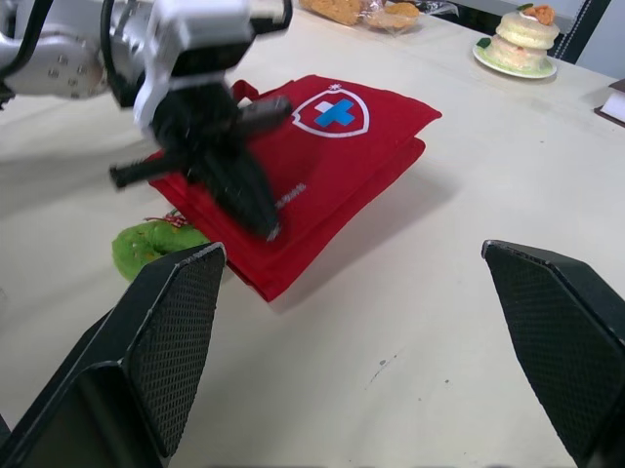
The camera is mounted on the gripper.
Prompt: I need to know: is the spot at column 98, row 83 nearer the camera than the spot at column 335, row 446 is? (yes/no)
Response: No

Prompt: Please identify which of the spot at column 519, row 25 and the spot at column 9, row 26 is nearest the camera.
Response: spot at column 9, row 26

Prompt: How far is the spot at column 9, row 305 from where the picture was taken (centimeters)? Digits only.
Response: 24.1

